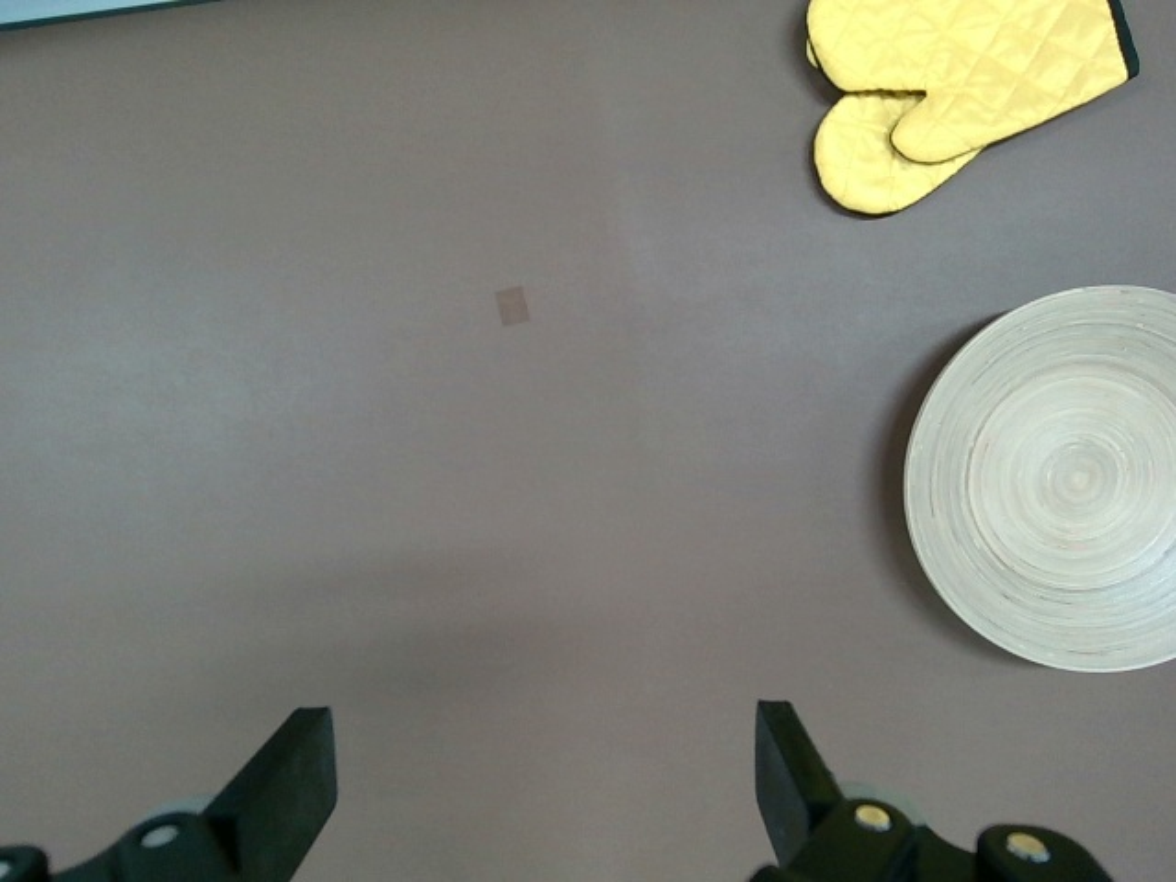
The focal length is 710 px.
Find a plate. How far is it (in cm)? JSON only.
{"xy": [1039, 482], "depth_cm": 56.5}
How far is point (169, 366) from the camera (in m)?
0.604
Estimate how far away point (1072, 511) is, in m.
0.565
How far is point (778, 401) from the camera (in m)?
0.584
